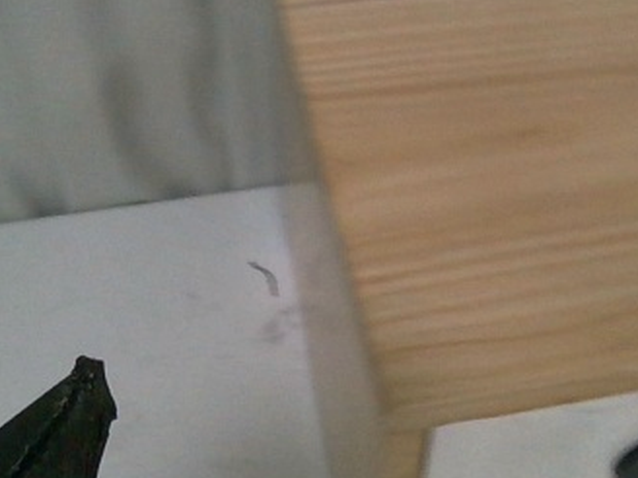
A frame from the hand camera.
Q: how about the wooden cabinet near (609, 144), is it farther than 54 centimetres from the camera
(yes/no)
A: No.
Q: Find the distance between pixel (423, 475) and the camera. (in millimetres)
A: 217 millimetres.
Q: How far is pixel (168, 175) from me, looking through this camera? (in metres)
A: 0.551 metres.
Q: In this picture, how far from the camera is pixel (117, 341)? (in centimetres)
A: 48.1 centimetres.
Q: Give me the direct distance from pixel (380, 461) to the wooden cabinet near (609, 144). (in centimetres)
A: 13.8 centimetres.
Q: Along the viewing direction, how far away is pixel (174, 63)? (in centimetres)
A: 47.7 centimetres.
